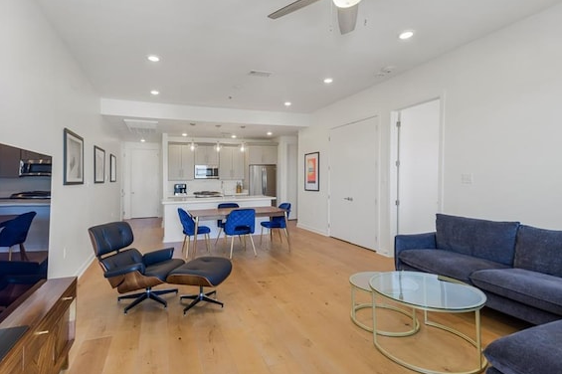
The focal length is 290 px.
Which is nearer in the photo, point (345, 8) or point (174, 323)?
point (345, 8)

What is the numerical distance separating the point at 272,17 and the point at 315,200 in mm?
5199

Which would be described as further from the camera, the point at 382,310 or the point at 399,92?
the point at 399,92

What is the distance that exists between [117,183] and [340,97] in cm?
604

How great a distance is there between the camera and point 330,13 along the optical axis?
2.75 meters

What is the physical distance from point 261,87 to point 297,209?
3818 millimetres

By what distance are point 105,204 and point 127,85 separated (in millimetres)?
2589

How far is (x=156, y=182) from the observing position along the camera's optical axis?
951 cm

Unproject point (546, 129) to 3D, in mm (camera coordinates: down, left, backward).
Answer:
(-551, -2532, -2863)

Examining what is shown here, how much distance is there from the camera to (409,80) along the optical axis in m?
4.33

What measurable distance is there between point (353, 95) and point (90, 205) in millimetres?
4936

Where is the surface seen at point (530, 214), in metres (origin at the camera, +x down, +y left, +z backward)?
(0.27, -2.48, -3.00)

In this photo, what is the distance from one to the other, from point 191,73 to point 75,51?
141 cm

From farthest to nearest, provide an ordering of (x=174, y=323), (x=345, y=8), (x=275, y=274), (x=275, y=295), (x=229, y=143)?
(x=229, y=143), (x=275, y=274), (x=275, y=295), (x=174, y=323), (x=345, y=8)

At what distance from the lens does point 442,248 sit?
3.48 metres

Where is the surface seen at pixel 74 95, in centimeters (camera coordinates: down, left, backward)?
(-115, 261, -352)

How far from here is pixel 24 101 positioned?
85.3 inches

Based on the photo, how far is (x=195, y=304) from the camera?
9.49 feet

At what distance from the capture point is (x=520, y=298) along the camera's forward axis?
90.3 inches

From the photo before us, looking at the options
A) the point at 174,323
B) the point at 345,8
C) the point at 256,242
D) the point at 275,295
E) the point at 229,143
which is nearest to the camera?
the point at 345,8

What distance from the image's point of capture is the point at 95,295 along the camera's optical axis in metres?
3.16

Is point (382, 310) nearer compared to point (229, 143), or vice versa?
point (382, 310)

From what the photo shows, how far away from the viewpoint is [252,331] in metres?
2.49
